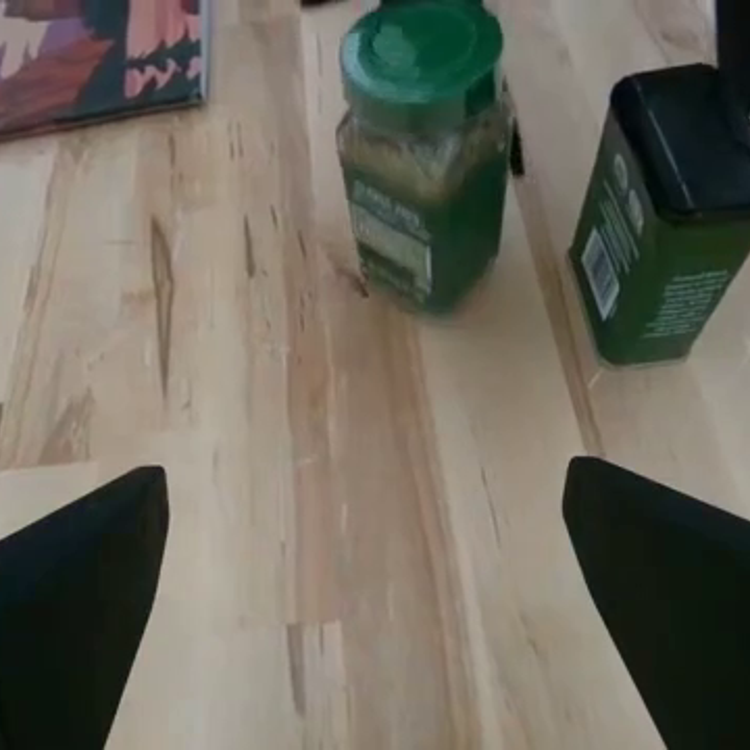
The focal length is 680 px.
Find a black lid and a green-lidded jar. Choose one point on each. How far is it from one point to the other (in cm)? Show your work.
Black lid: pixel (711, 173), depth ≈ 17.9 cm
Green-lidded jar: pixel (423, 128), depth ≈ 19.9 cm
Offset across the image ≈ 7.6 cm
Depth offset = 19.9 − 17.9 = 2.0 cm
Total distance = √(offset across the image² + depth offset²) = √(7.6² + 2.0²) = 7.9 cm
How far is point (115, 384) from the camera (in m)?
0.274
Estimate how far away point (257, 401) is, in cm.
26.1
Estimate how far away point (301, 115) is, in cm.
33.7
